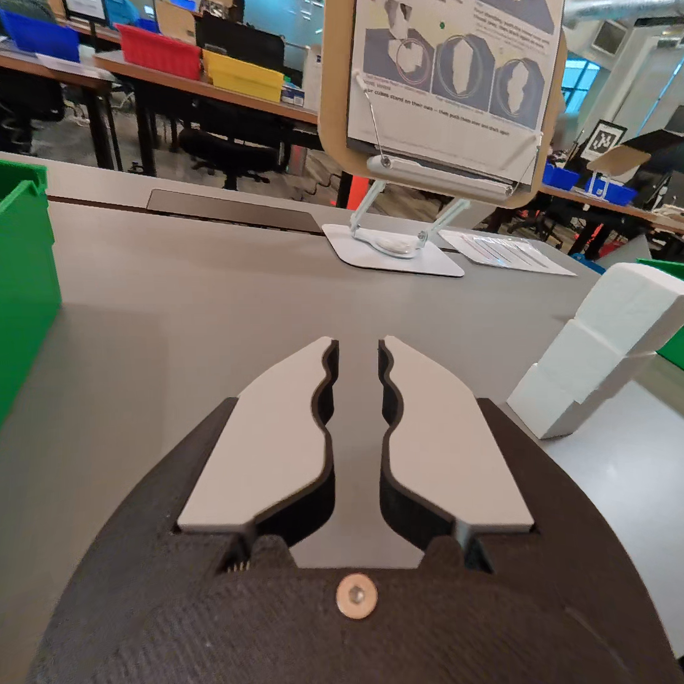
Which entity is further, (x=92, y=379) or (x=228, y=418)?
(x=92, y=379)

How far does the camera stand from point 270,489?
2.70 inches

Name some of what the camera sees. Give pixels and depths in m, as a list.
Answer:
- tilted stand [431, 92]: 0.423 m

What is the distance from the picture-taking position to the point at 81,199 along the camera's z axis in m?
0.49

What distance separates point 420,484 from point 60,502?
199 mm

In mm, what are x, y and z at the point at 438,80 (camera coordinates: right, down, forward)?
(117, -308, 423)

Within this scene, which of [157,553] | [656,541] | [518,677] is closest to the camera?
[518,677]

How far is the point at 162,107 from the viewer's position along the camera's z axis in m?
1.57

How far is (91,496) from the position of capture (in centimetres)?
18.1

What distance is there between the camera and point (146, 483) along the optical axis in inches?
2.82

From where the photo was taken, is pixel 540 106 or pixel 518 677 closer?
pixel 518 677

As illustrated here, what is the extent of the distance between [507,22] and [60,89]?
1706mm

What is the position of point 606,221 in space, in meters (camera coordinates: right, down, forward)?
(1.979, -0.876, 2.473)

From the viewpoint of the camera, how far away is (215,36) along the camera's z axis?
2081 millimetres

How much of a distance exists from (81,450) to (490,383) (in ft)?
1.09

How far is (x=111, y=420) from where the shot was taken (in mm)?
220

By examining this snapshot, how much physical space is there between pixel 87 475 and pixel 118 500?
0.082 ft

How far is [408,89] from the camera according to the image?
414 mm
